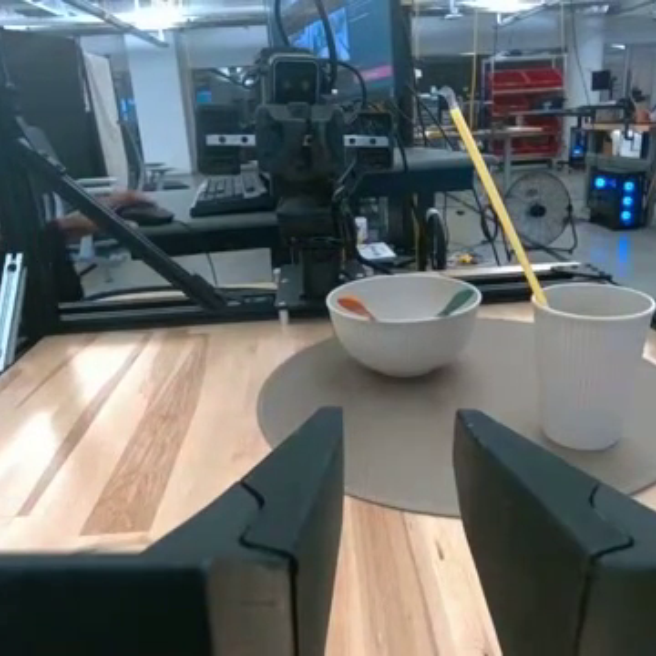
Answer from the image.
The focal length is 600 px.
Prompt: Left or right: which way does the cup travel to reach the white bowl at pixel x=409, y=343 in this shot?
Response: left

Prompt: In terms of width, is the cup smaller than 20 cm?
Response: yes

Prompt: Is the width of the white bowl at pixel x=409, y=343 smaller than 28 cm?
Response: yes

